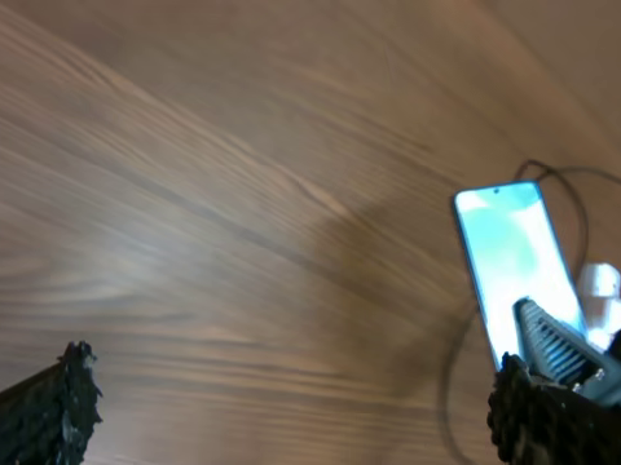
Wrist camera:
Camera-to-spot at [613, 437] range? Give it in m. The depth of the spot at [613, 437] is 0.063 meters.
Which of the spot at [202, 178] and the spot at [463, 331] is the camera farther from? Of the pair the spot at [202, 178] and the spot at [463, 331], the one farther out is the spot at [463, 331].
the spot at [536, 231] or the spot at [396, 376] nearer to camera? When the spot at [536, 231] and the spot at [396, 376] are compared by distance to the camera, the closer is the spot at [536, 231].
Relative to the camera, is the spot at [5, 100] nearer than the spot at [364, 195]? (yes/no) Yes.
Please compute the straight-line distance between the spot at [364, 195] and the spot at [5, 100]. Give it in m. The spot at [5, 100] lies at a distance from the spot at [364, 195] of about 0.328 meters.
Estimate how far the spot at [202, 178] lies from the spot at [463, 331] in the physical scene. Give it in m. A straight line from the spot at [463, 331] to the spot at [202, 178] would be 0.365 meters long.
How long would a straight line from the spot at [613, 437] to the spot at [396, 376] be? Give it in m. The distance of the spot at [613, 437] from the spot at [396, 376] is about 0.424 meters.
